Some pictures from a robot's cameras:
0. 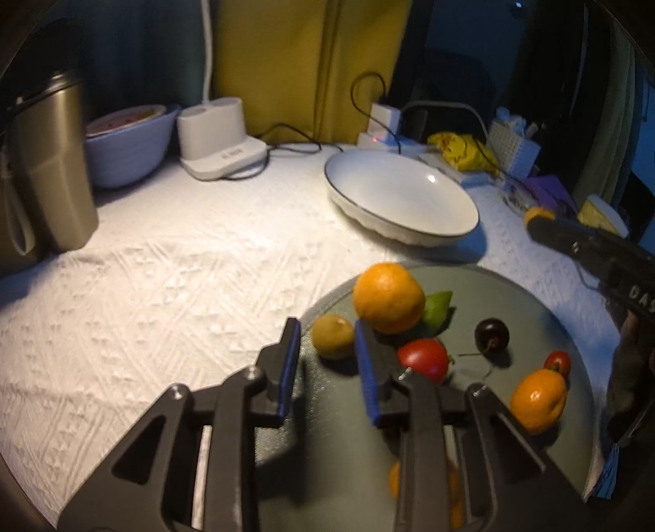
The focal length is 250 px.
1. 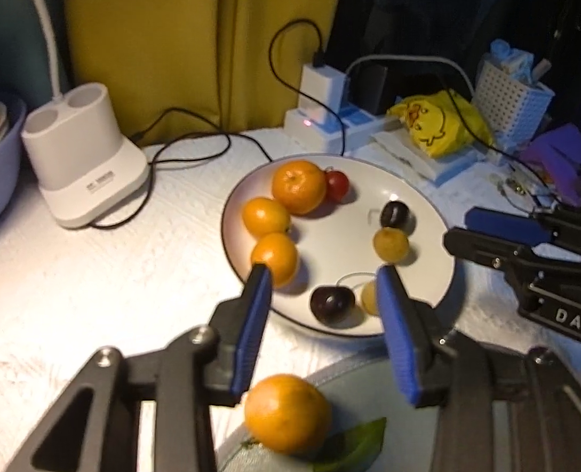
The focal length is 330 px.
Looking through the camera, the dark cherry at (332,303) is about 7.6 inches away.
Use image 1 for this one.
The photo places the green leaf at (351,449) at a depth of 6.1 inches.
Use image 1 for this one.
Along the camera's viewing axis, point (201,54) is 10.5 inches out.
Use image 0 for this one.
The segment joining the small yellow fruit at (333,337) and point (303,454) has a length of 2.5 inches.
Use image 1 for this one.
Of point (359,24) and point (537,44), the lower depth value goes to point (359,24).
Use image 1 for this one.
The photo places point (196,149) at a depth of 13.0 inches.
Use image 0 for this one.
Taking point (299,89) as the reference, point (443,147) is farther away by 2.3 inches.
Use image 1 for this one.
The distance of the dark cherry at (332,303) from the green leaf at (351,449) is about 3.6 inches.
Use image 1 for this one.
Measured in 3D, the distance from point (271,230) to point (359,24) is 12.8 inches.
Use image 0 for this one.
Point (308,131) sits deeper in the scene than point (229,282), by 8.1 inches.
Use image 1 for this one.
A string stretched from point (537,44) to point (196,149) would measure 40.3 inches.
